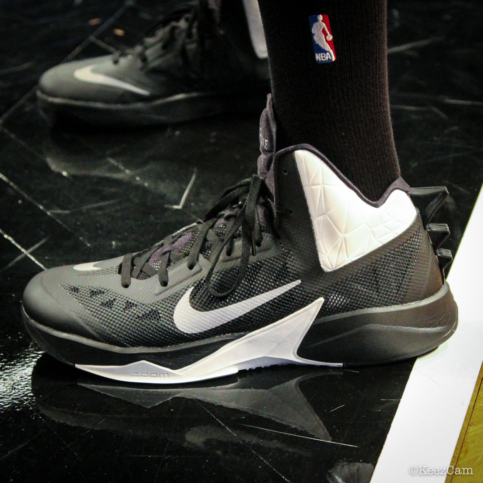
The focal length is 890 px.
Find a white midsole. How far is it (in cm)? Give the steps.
Location: (230, 353)
Endpoints: (77, 367), (309, 326)
Size in the image = sqrt((309 - 77)^2 + (367 - 326)^2) = 236 px
True size ≈ 17.7 cm
Depth = focal length * true size / size in the image = 890 * 17.7 / 236 = 66.8 cm
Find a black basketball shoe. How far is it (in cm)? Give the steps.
Location: (259, 283)
Endpoints: (26, 324), (442, 250)
Size in the image = sqrt((442 - 26)^2 + (324 - 250)^2) = 423 px
True size ≈ 31.0 cm
Depth = focal length * true size / size in the image = 890 * 31.0 / 423 = 65.2 cm
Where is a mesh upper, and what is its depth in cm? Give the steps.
Location: (256, 281)
Endpoints: (85, 321), (424, 269)
Size in the image = sqrt((424 - 85)^2 + (321 - 269)^2) = 343 px
True size ≈ 24.9 cm
Depth = focal length * true size / size in the image = 890 * 24.9 / 343 = 64.6 cm
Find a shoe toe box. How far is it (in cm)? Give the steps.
Location: (61, 301)
Endpoints: (34, 277), (105, 341)
Size in the image = sqrt((105 - 34)^2 + (341 - 277)^2) = 96 px
True size ≈ 7.3 cm
Depth = focal length * true size / size in the image = 890 * 7.3 / 96 = 67.7 cm
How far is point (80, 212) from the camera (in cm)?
88.4
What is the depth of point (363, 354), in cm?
66.3
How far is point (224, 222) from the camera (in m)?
0.667
